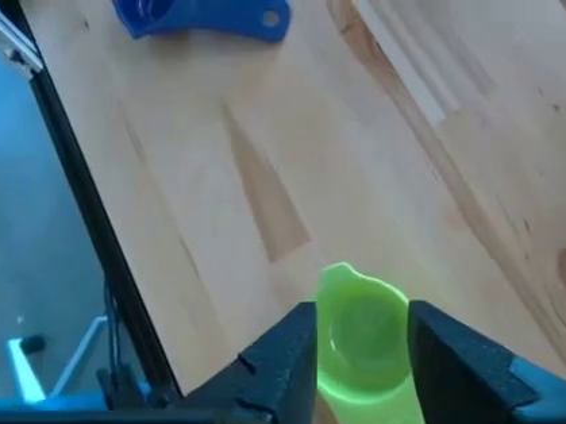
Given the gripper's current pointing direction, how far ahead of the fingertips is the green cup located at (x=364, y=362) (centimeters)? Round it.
approximately 11 centimeters
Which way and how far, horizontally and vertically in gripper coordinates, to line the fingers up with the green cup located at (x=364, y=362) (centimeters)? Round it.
right: 1 centimeter / down: 9 centimeters
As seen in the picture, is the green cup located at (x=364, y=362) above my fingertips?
no
